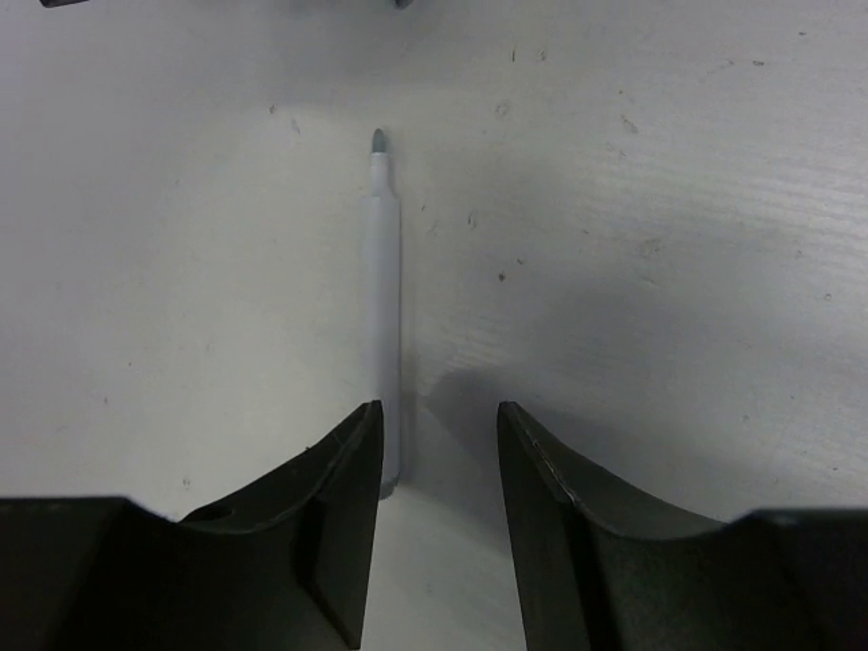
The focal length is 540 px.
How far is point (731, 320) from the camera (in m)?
0.122
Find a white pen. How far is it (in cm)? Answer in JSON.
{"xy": [381, 209], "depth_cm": 16.2}
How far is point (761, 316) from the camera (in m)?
0.119
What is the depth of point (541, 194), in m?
0.139
